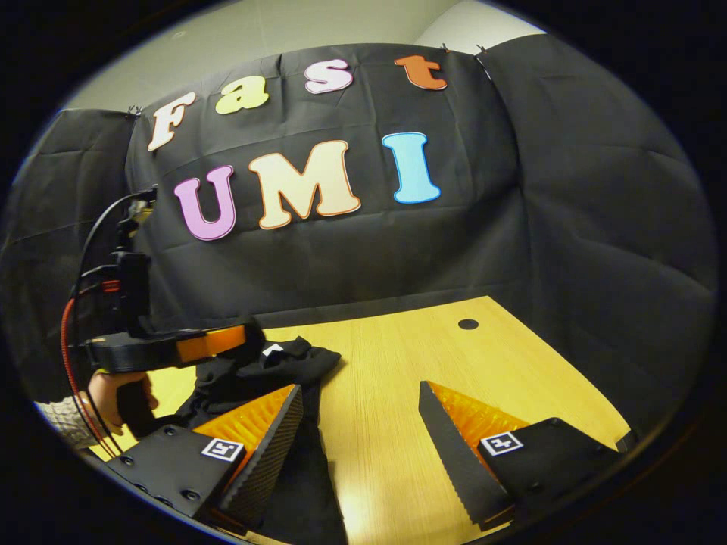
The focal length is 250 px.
Along the viewing direction, how far away is the spot at (342, 157)? -> about 30 inches
Along the viewing direction, how far away is the spot at (331, 119)? -> about 29 inches
Along the viewing direction, how far away is the spot at (191, 384)? -> about 17 inches
Along the viewing direction, how far away is the spot at (456, 257)? -> about 34 inches
Along the viewing direction, how far away is the spot at (274, 179)? -> about 31 inches
Along the viewing direction, how far away is the spot at (182, 412)? -> about 12 inches
